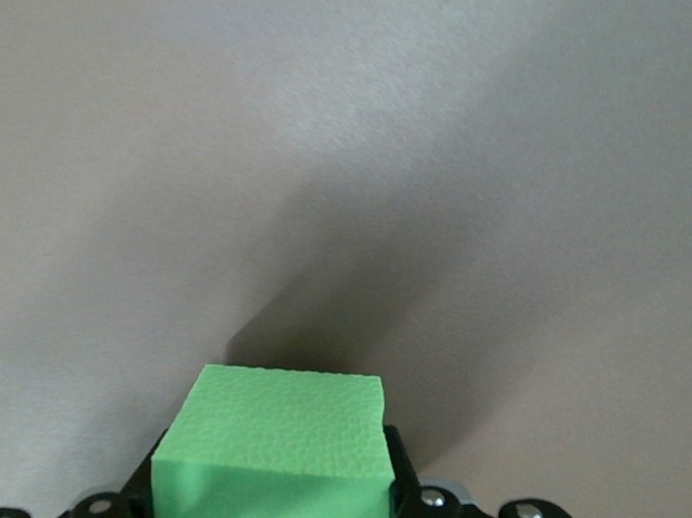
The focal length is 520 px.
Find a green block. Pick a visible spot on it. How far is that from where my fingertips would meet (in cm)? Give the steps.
Where the fingertips would meet: pixel (281, 447), depth ≈ 16.4 cm
Green block: pixel (272, 464), depth ≈ 12.8 cm
Ahead = object depth - fingertip depth = 12.8 - 16.4 = -3.6 cm
Right of the fingertips ≈ 0.0 cm
Down from the fingertips ≈ -0.9 cm
Distance = sqrt(ahead^2 + right^2 + down^2) = sqrt((-3.6)^2 + 0.0^2 + (-0.9)^2) = 3.7 cm
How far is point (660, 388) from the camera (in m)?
0.183
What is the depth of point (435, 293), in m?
0.180
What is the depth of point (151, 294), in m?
0.184
